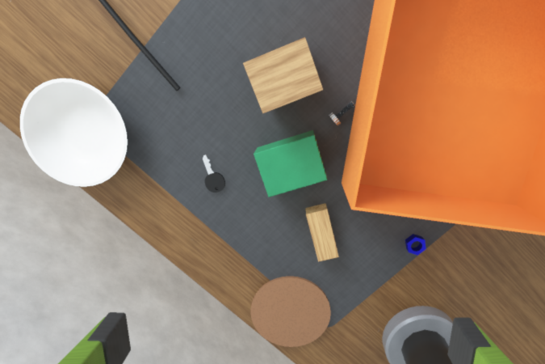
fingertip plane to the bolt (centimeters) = 28.5
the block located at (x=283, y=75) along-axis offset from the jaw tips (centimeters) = 22.7
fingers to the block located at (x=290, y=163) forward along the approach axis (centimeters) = 25.8
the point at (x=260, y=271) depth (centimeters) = 45.5
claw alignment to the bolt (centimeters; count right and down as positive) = (+4.8, -4.7)
